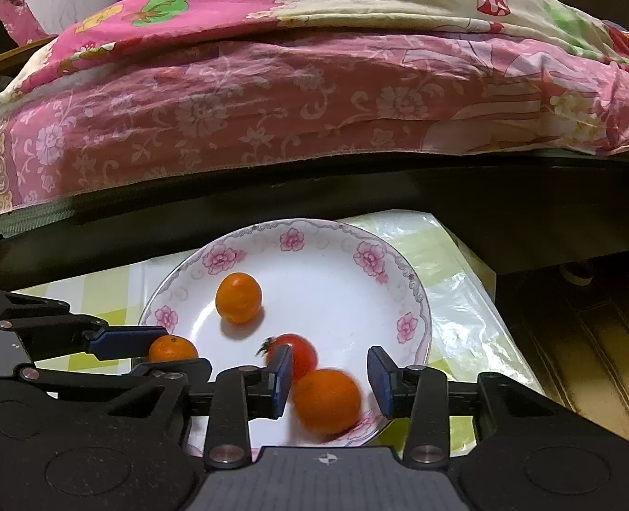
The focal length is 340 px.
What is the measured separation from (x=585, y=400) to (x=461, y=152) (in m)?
0.459

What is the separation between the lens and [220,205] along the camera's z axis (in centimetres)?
28.7

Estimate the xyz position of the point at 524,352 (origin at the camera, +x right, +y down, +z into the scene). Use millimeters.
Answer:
(351, 161, 478)

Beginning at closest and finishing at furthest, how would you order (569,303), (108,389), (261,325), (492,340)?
(108,389)
(492,340)
(261,325)
(569,303)

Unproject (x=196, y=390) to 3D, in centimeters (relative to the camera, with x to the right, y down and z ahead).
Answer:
(-3.6, 4.0, 9.4)

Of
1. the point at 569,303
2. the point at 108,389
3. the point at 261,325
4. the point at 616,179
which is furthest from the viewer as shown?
the point at 569,303

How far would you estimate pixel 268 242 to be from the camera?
0.863 feet

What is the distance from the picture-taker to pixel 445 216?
0.314m

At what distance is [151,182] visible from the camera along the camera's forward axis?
11.16 inches

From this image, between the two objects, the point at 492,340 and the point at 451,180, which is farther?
the point at 451,180

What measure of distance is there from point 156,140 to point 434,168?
0.243m

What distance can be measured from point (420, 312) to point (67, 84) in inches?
15.02

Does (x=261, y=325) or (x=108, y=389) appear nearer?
(x=108, y=389)

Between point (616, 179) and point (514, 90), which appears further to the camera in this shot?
point (616, 179)

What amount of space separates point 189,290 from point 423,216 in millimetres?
204

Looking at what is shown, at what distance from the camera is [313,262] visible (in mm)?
254

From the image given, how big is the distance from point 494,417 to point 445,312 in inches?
6.39

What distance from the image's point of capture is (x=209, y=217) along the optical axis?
29.3cm

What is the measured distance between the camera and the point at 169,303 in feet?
0.744

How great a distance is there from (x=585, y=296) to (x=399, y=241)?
1.867 feet

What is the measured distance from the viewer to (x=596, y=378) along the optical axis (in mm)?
407

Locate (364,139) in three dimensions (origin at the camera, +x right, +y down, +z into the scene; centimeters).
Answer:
(4.1, -9.7, 27.1)

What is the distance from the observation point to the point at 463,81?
24.6cm
